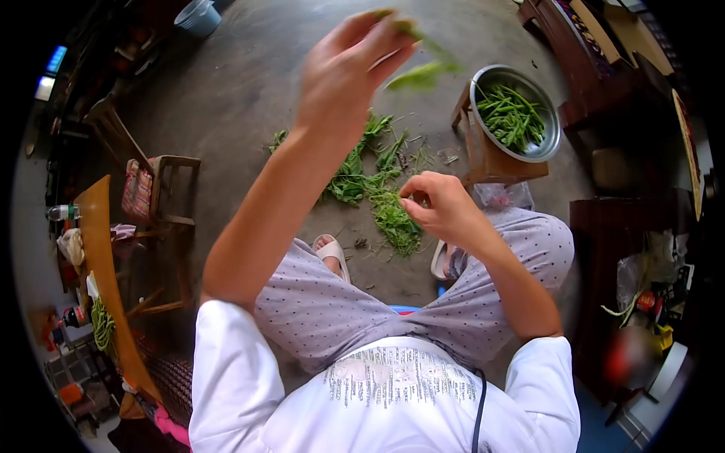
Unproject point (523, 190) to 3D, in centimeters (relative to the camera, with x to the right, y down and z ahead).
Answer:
(56.5, -13.1, 68.4)

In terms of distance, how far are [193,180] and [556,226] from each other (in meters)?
1.31

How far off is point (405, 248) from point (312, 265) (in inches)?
16.43

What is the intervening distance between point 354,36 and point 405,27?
42mm

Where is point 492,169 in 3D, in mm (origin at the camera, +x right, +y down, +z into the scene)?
(304, -138, 489)

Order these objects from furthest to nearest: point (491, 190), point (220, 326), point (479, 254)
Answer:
point (491, 190)
point (479, 254)
point (220, 326)

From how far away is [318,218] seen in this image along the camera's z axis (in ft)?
2.77

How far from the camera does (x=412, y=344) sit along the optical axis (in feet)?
1.31

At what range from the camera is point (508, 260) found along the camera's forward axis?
0.23 meters

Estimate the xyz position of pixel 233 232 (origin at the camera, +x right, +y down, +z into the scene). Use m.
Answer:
(-0.124, 0.005, 0.194)

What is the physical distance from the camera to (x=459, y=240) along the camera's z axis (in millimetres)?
244

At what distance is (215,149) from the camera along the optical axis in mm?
861

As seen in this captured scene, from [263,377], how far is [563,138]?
4.140 feet

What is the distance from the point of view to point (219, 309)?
0.653ft

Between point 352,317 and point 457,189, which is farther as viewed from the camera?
point 352,317

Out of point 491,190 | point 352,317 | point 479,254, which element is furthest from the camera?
point 491,190

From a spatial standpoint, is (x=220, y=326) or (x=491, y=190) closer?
(x=220, y=326)

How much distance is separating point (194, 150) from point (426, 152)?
3.593 ft

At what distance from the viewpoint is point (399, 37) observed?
0.451 ft

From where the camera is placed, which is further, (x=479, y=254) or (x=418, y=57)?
(x=418, y=57)

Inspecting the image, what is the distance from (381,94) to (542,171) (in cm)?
62.8

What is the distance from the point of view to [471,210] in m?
0.25

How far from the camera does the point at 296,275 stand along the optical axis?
0.40 m
